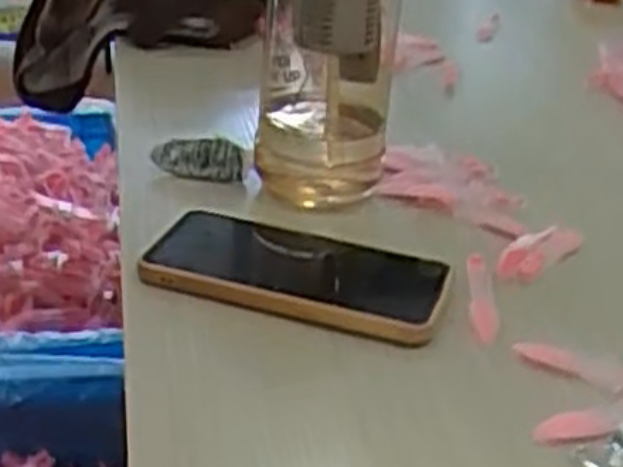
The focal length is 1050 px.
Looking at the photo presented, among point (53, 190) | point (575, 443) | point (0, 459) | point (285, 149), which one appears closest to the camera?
point (575, 443)

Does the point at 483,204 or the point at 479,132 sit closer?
the point at 483,204

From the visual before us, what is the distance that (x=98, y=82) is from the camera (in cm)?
214.2

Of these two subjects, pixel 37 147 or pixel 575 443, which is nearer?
pixel 575 443

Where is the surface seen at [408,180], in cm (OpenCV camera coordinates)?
(6.1, -3.4, 66.2)

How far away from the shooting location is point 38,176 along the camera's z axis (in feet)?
4.321

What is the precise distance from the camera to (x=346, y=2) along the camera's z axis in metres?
0.557

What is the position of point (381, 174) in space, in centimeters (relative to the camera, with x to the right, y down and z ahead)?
(4.3, -3.6, 63.7)

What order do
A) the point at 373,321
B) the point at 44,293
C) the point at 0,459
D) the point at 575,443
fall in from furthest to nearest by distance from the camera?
the point at 44,293 → the point at 0,459 → the point at 373,321 → the point at 575,443

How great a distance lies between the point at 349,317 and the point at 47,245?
81.0 centimetres

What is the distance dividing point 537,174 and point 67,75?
438 millimetres

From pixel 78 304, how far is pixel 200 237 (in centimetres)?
62.9

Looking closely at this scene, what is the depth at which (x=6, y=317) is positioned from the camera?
1.150 m

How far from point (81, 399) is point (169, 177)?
440mm

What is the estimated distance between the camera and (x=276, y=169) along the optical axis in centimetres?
63.8

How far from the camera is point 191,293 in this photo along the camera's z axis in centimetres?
53.7

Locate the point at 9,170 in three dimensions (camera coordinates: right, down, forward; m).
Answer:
(-0.396, -0.083, 1.374)

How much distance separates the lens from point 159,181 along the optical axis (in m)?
0.655

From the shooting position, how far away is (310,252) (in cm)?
63.7

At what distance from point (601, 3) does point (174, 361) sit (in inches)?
29.22

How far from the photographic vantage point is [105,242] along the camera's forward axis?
4.068 feet

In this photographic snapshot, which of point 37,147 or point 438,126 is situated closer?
point 438,126

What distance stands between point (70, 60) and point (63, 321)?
1.063 feet
